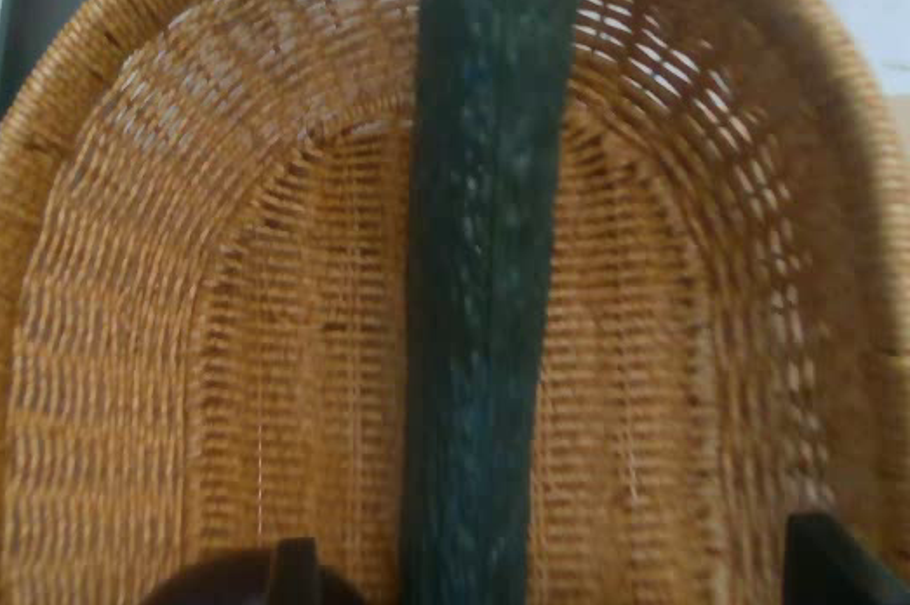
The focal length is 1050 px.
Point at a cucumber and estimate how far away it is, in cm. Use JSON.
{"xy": [495, 23], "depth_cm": 24.9}
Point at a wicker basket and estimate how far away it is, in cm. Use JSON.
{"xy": [173, 348], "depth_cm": 34.7}
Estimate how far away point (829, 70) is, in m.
0.24
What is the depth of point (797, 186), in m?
0.27
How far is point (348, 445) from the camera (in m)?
0.33
